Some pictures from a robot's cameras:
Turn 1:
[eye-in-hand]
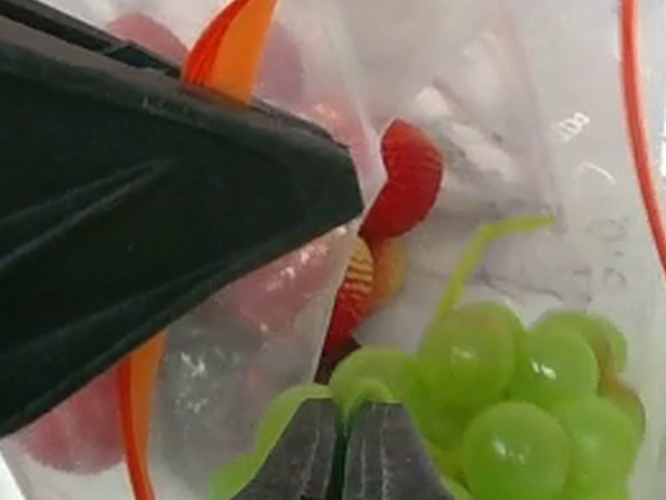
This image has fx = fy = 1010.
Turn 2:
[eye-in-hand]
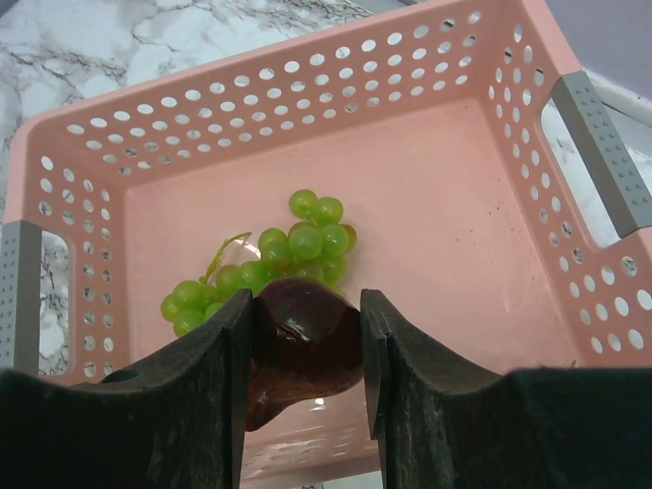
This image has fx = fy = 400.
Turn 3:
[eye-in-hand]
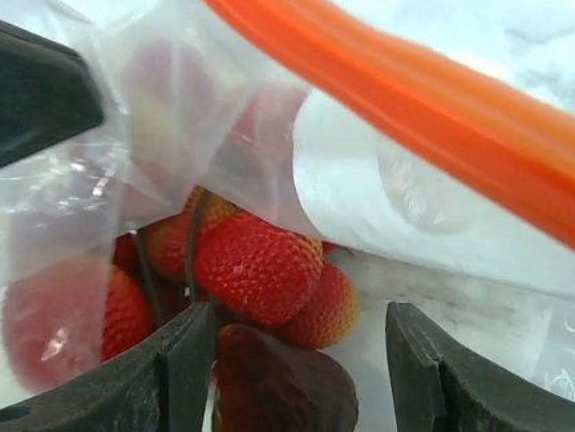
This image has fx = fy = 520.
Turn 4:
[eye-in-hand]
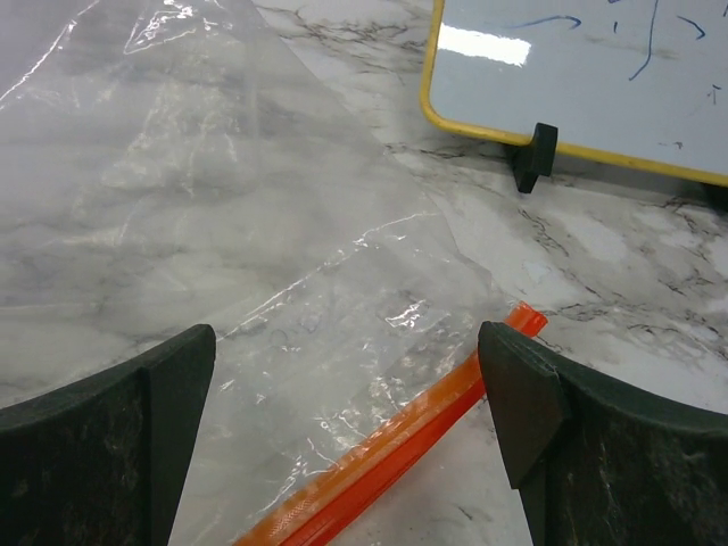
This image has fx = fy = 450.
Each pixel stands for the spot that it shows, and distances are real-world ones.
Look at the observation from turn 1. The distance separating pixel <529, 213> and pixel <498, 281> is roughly 0.024 m.
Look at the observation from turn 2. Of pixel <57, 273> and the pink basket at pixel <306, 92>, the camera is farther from pixel <57, 273>.
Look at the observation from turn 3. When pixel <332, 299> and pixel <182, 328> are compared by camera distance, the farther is pixel <332, 299>.
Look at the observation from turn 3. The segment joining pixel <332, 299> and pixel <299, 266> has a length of 0.021 m.
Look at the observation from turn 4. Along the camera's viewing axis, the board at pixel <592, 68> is 0.280 m out.
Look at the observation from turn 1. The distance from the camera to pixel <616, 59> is 0.313 m.
